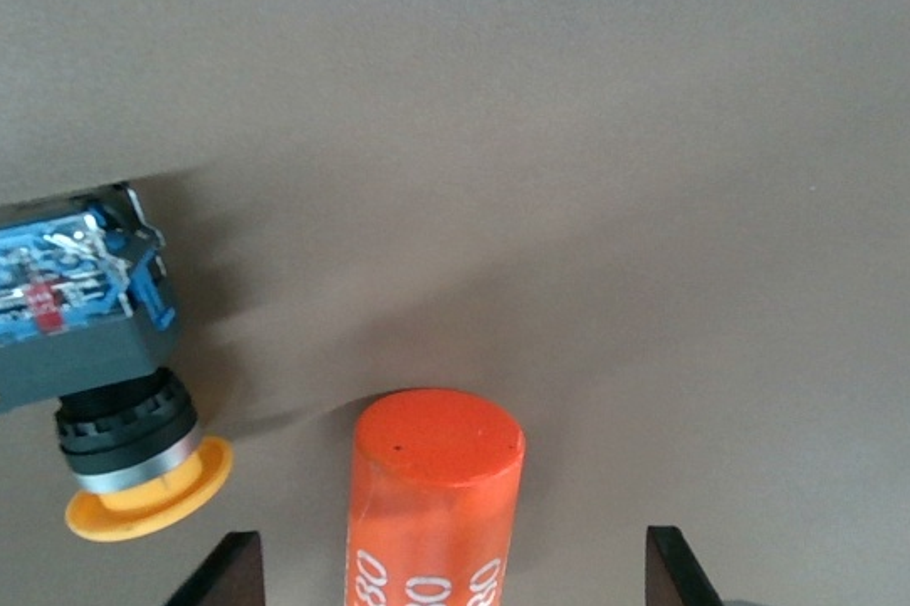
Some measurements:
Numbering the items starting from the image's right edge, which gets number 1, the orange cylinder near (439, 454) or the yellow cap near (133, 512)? the orange cylinder
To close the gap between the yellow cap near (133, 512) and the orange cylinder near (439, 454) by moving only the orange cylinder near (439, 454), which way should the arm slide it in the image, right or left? left
